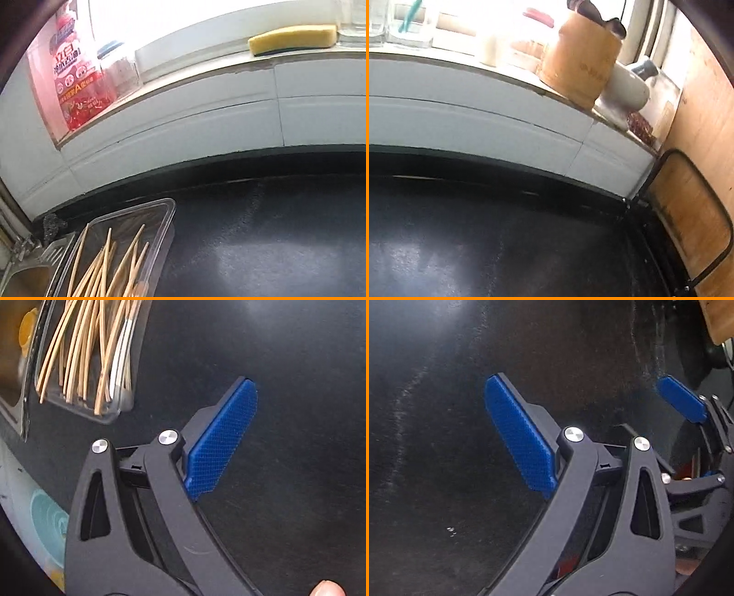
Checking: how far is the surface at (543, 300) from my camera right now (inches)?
11.3 inches
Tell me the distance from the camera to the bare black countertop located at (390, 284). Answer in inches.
11.2 inches
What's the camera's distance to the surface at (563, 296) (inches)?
11.5 inches
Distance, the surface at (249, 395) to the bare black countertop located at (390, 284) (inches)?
7.7 inches
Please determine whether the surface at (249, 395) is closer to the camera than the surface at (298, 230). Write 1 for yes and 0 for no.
1
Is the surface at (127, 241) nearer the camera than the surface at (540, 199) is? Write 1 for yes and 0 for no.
1
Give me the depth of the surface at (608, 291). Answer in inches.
11.9 inches
